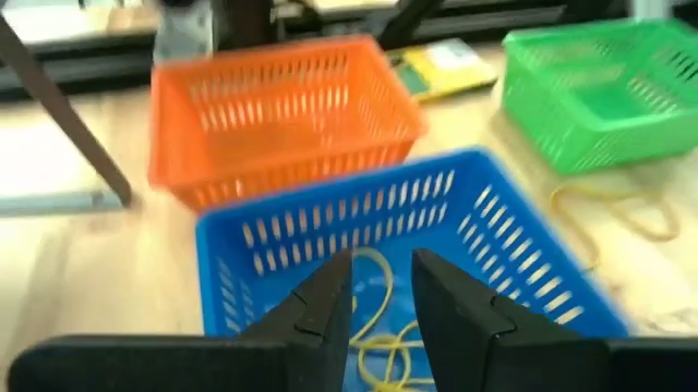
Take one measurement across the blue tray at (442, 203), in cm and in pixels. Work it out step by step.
Actual size ≈ 15.8 cm
Edges: (197, 243), (558, 243)
Apparent size = 558 - 197 = 361 px
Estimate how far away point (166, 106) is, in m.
0.22
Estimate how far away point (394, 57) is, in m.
0.34
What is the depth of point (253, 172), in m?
0.18
